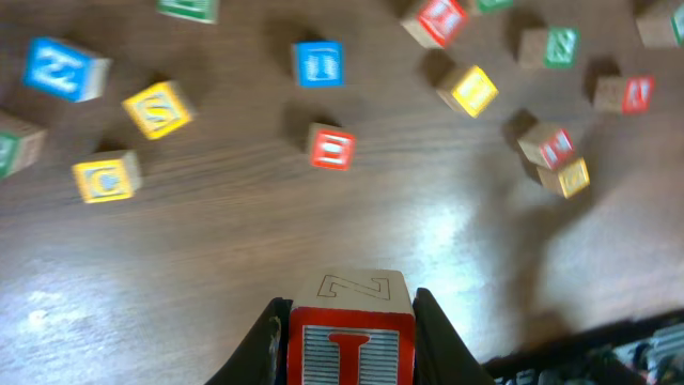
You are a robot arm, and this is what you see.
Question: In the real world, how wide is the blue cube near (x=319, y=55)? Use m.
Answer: about 0.036 metres

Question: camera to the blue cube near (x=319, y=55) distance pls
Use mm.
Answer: about 251 millimetres

